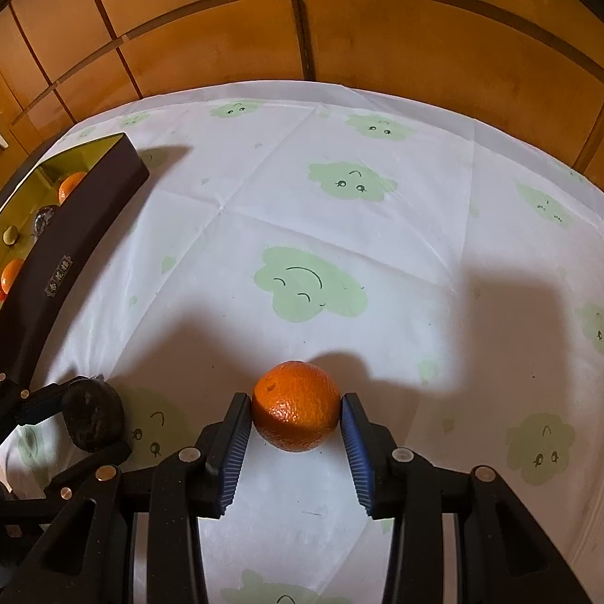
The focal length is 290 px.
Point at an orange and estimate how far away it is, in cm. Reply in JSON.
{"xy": [297, 397], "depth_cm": 10.7}
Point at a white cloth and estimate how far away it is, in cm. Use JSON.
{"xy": [490, 307], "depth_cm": 14.6}
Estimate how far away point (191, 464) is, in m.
0.071
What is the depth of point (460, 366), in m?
0.136
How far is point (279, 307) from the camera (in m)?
0.161
